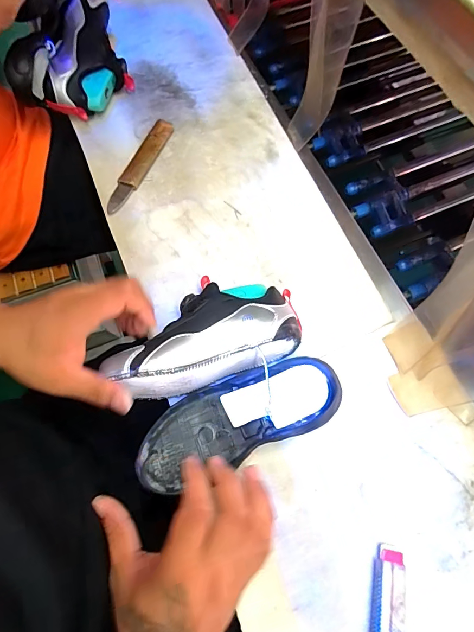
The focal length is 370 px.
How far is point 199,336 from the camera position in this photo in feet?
1.141

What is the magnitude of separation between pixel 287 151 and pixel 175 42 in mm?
302

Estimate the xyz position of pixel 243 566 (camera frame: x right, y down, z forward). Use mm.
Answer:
(5, 192, 285)

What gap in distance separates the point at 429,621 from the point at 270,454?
7.27 inches

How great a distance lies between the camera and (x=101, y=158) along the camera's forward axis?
20.44 inches

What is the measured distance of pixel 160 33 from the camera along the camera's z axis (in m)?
0.632

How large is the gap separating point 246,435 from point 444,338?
0.688 ft

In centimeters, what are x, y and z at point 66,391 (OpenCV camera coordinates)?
(-14.2, 6.3, 31.2)

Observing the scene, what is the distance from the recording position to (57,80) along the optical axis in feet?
1.682

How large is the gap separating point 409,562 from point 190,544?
206mm

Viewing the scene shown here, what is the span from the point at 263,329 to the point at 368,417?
0.475 feet

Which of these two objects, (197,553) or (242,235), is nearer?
(197,553)

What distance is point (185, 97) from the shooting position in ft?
1.862

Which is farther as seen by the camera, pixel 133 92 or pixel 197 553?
pixel 133 92

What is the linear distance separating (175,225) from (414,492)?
402mm

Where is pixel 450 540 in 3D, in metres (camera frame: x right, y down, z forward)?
(0.197, 0.206, 0.340)

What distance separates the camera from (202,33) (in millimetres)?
627

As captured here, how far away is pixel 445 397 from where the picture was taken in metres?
0.383

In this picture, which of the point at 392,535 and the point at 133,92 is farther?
the point at 133,92

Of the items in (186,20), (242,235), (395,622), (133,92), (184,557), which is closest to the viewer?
(184,557)

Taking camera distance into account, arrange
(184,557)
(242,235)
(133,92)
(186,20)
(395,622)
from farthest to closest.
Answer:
(186,20)
(133,92)
(242,235)
(395,622)
(184,557)

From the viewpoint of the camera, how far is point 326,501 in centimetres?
35.6

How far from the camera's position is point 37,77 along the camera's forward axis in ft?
1.710
